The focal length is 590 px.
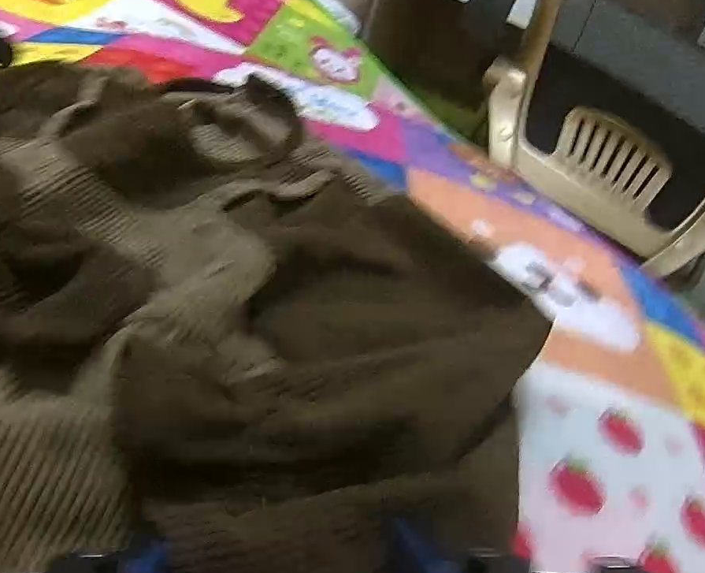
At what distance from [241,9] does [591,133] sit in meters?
0.578

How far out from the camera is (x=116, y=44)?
49.6 cm

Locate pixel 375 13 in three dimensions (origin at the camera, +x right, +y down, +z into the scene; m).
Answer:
(0.067, -0.660, 1.305)

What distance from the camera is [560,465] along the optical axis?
9.37 inches

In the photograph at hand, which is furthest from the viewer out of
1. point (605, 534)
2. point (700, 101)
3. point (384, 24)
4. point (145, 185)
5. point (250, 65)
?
point (384, 24)

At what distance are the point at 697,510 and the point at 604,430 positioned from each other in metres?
0.069

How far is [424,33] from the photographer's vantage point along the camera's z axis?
1.434m

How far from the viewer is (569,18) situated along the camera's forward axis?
0.837 m

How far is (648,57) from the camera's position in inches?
31.42

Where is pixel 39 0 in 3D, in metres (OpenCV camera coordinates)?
(-0.366, -0.373, 0.588)

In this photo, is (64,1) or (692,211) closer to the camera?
(64,1)

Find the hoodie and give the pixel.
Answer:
(5, 295)

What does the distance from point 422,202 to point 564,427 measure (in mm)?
194

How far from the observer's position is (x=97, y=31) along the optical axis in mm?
561

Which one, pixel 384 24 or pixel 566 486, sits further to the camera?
pixel 384 24

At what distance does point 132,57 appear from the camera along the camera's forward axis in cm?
46.9

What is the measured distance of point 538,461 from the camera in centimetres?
23.5

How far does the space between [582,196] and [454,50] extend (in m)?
0.725
